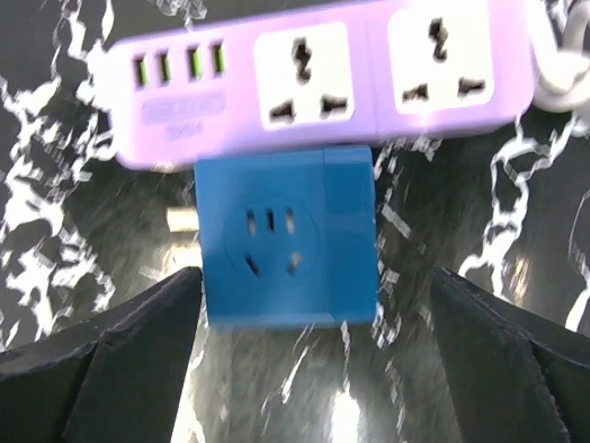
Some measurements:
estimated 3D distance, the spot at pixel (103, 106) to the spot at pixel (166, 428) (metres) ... 0.149
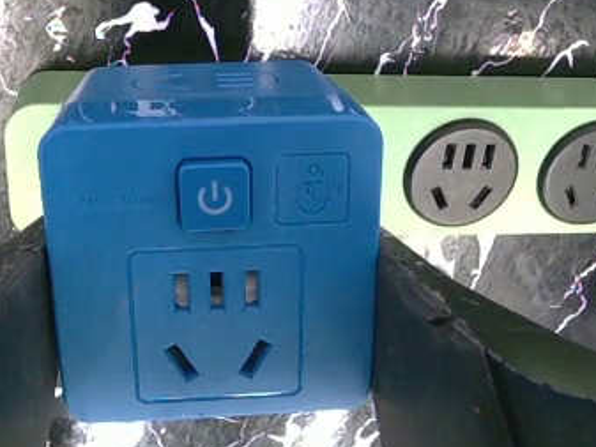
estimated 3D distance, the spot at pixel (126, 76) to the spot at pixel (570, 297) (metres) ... 0.220
